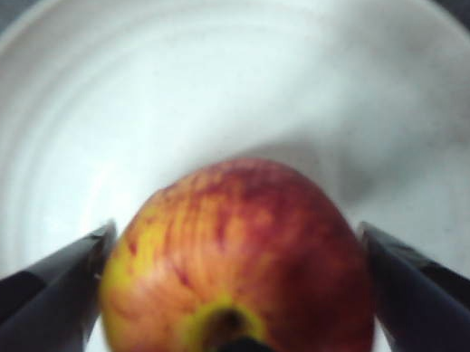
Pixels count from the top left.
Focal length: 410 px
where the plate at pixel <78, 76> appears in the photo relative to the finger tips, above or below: Above
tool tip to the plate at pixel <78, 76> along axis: 22 mm
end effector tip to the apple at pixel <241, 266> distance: 53 mm
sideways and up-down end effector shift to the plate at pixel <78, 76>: Left 53 mm and up 48 mm
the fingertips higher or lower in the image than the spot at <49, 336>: Higher
